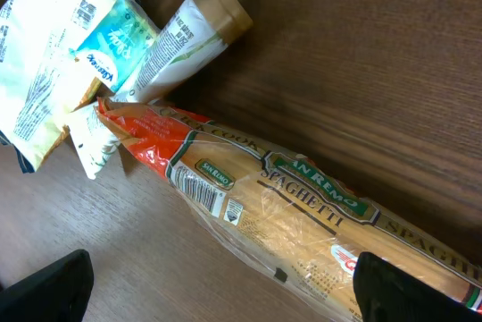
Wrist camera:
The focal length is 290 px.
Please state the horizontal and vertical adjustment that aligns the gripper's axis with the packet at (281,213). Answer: right: 3.4 cm; down: 2.7 cm
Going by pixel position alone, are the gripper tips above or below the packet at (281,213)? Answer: below
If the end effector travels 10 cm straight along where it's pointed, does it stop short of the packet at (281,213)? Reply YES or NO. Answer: NO
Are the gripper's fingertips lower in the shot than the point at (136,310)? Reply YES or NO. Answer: NO
